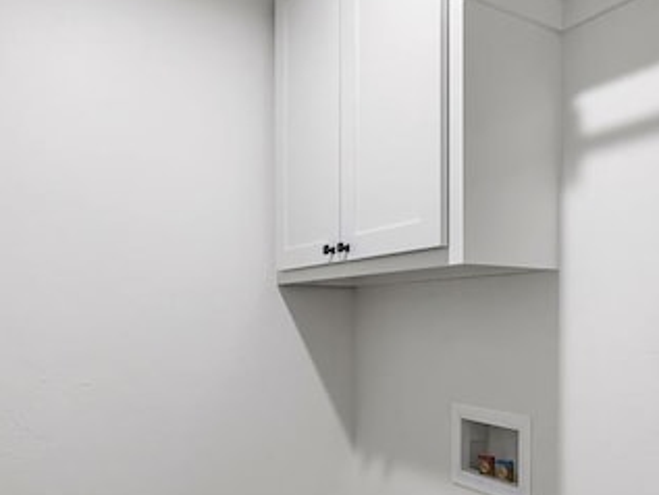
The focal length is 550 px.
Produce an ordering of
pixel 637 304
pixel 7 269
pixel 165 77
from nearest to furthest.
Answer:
pixel 637 304 → pixel 7 269 → pixel 165 77

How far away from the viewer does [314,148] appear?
1.56 metres

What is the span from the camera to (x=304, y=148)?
161 centimetres

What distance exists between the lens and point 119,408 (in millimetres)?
1434

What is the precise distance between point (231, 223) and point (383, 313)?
1.81 feet

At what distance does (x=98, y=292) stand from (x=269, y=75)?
85 centimetres

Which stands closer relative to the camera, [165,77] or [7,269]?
[7,269]

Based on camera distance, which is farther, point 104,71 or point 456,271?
point 104,71

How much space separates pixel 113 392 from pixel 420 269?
2.91 ft

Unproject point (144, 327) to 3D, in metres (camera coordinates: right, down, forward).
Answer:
(-0.52, 0.23, 1.50)

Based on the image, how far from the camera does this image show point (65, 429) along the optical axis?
4.45 feet

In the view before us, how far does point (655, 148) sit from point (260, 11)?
1.21 m

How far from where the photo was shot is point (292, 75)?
1.70 m

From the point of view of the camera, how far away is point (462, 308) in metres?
1.48

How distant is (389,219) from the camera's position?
126 centimetres

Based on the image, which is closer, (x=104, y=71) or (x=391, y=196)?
(x=391, y=196)

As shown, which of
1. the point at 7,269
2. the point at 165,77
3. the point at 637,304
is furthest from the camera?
the point at 165,77

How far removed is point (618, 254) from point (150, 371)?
3.87ft

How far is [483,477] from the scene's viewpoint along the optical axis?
1373 mm

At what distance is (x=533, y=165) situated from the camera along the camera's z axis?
1228 mm

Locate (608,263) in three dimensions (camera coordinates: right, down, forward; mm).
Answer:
(564, 40, 1171)

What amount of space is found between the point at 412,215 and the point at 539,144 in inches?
12.2

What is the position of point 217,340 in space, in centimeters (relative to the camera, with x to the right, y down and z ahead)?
(-34, 28, 160)
